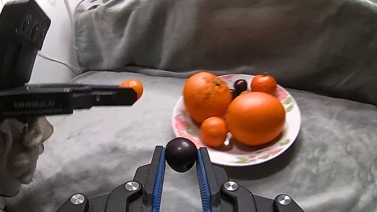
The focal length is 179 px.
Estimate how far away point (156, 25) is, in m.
0.35
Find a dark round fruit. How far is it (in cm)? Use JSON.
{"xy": [181, 158], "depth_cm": 11.2}
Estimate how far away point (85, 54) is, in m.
0.48
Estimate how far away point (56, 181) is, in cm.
21.8
